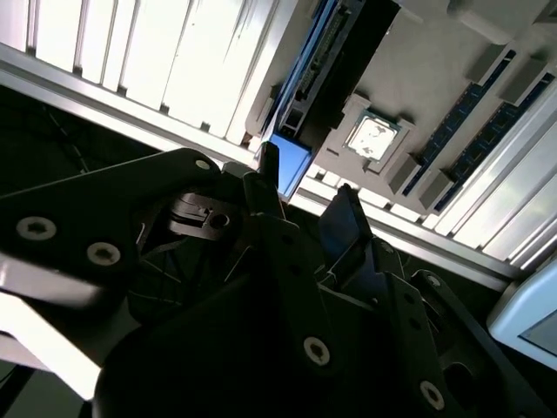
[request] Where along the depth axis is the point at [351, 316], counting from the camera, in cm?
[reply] 8.7 cm
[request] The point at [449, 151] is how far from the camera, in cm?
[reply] 31.2 cm
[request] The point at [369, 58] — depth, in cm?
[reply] 14.2 cm
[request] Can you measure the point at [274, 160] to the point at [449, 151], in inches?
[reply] 9.4 in
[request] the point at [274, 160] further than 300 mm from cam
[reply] No
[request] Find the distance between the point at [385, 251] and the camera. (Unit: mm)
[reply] 122 mm
